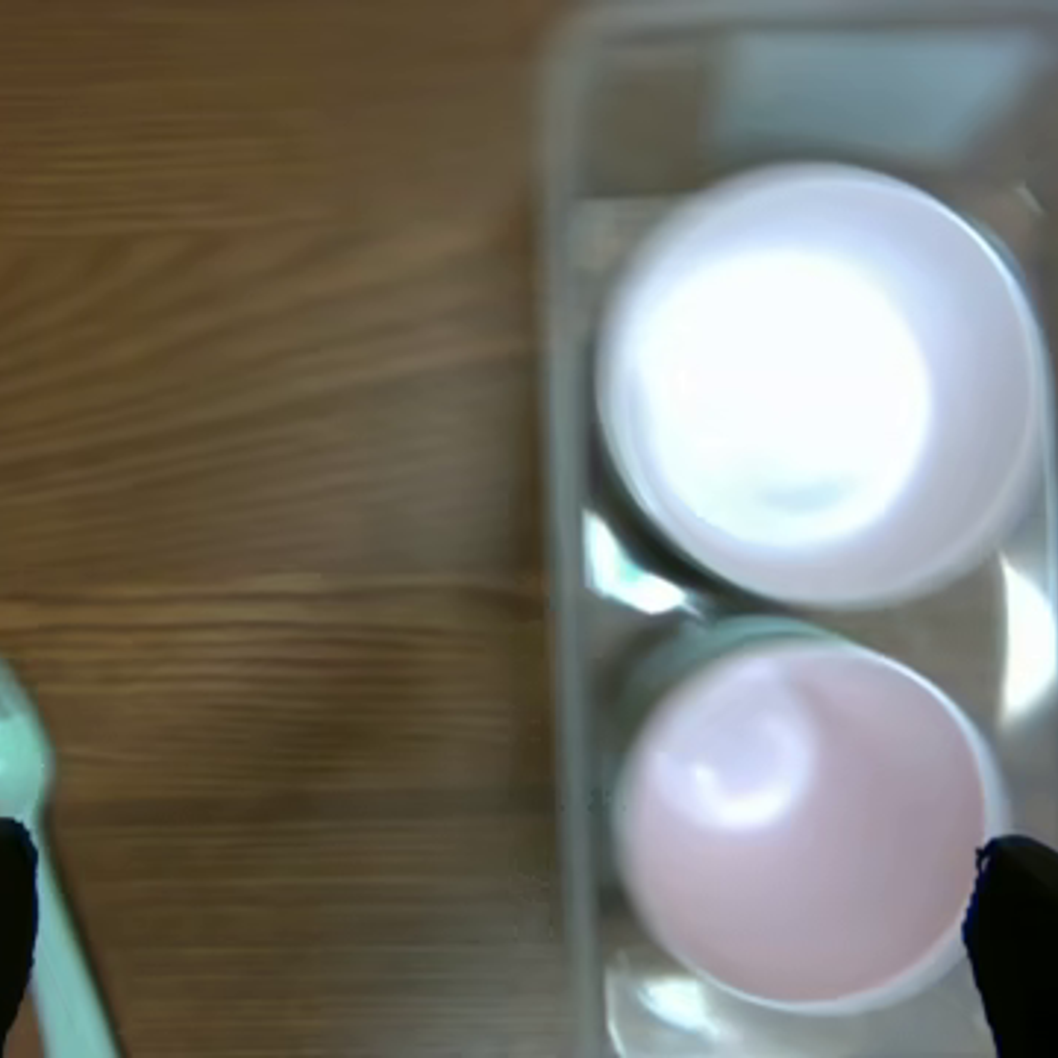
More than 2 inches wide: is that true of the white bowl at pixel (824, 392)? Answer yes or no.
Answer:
yes
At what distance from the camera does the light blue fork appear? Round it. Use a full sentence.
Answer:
The range from the camera to the light blue fork is 12 inches.
